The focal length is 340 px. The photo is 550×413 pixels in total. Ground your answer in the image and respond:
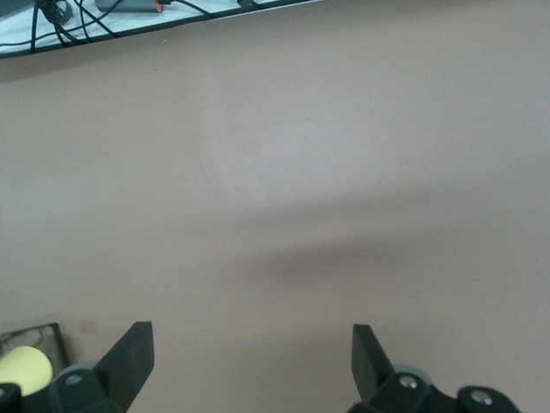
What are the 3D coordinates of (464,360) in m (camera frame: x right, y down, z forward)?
(0.301, 0.245, 0.527)

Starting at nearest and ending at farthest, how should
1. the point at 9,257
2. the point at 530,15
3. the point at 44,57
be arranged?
1. the point at 530,15
2. the point at 44,57
3. the point at 9,257

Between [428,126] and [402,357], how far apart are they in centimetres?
36.4

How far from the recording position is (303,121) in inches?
20.26

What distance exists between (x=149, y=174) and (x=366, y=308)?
40.8cm

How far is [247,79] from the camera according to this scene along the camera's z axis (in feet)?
1.692

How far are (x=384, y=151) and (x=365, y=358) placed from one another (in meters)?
0.430

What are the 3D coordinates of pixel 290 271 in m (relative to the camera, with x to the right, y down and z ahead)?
(0.025, 0.104, 0.539)

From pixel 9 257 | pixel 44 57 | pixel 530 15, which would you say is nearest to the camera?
pixel 530 15

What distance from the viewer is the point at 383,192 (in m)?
0.514

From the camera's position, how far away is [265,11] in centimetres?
50.3

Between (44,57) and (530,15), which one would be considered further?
(44,57)

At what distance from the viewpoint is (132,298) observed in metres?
0.567

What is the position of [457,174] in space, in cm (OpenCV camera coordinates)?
(27.4, -4.8, 50.2)

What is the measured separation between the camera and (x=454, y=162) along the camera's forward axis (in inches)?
19.71

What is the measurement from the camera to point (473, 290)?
0.516 m

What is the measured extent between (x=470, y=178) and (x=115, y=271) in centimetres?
58.3

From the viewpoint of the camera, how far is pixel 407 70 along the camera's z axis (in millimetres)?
494

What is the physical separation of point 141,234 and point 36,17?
0.371 m

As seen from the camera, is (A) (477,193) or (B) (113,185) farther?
(B) (113,185)

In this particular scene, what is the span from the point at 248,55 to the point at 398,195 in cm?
31.1

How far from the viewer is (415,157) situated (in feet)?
1.657
